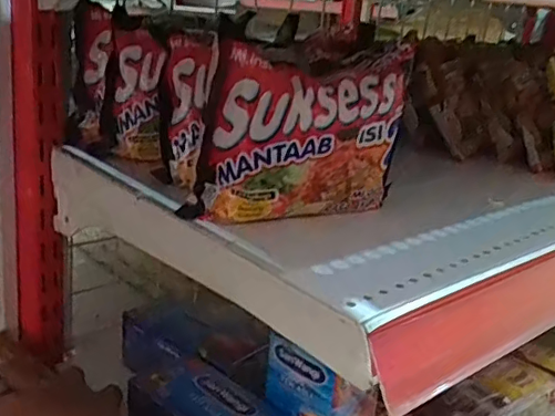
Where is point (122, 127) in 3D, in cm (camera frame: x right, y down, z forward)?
(-11.9, -6.2, 47.8)

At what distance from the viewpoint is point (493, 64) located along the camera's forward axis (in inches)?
24.11

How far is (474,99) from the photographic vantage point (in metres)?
0.639

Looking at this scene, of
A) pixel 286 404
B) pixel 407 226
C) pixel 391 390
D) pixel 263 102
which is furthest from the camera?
pixel 391 390

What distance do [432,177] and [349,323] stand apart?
38.4 cm

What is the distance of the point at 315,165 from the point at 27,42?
0.260 metres

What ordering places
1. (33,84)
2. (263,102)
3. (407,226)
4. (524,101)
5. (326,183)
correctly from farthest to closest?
(407,226) > (524,101) > (33,84) > (326,183) > (263,102)

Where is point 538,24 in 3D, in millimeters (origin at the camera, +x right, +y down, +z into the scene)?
(423, -297, 1018)

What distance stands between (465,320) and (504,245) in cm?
20.9

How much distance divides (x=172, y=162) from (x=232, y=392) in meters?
0.175

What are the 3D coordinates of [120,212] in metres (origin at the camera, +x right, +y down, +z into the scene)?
(-0.109, 0.003, 0.431)

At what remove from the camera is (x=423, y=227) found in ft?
2.149

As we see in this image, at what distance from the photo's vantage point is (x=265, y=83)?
1.128 feet

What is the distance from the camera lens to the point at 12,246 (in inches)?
21.25

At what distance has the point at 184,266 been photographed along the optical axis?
1.256 feet

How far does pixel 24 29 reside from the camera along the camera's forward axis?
18.69 inches

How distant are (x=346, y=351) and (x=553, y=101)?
401mm

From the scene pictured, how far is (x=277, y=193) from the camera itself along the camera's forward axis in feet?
1.231

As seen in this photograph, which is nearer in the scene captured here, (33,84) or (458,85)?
(33,84)

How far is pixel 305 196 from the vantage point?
1.261 feet

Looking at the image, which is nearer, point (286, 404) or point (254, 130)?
point (254, 130)

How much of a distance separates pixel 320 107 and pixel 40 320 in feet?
1.118

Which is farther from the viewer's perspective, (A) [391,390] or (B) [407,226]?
(A) [391,390]
